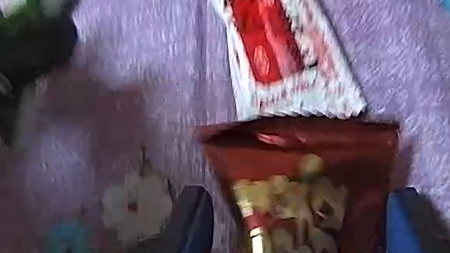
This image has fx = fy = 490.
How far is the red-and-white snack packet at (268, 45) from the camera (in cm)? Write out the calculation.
Actual size: about 3.5 cm
Edge pixels: (228, 57), (331, 28)
Apparent size = sqrt((331 - 228)^2 + (57 - 28)^2) = 107 px
Distance from the camera = focal length * actual size / apparent size = 490 * 3.5 / 107 = 16.0 cm
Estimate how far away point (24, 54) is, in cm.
13.0
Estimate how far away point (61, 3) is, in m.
0.202
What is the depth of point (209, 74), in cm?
16.5
